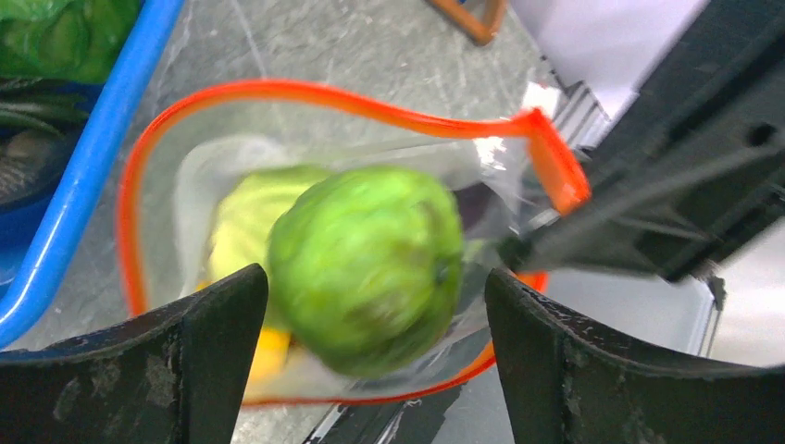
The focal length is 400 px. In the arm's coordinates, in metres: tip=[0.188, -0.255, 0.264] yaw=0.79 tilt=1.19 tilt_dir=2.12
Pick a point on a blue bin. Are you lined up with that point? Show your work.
Blue bin: pixel (25, 301)
Where the gripper would land if it went straight down: (375, 271)
Gap right in the image: about -0.125 m
Gap up in the image: about -0.010 m
Image right, in the arm's axes = (cos(yaw), sin(yaw)) = (cos(0.79), sin(0.79)) = (0.704, 0.710)
Image up, in the arm's axes = (-sin(yaw), cos(yaw)) = (-0.710, 0.704)
Move = gap right * image right + gap up * image up = -0.125 * (0.704, 0.710) + (-0.010) * (-0.710, 0.704) = (-0.081, -0.096) m
New position = tip + move = (0.188, -0.255) + (-0.081, -0.096) = (0.107, -0.351) m
Distance to move = sqrt((-0.081)^2 + (-0.096)^2) = 0.126 m
Lined up (within 0.02 m)? 0.126 >= 0.02, so no
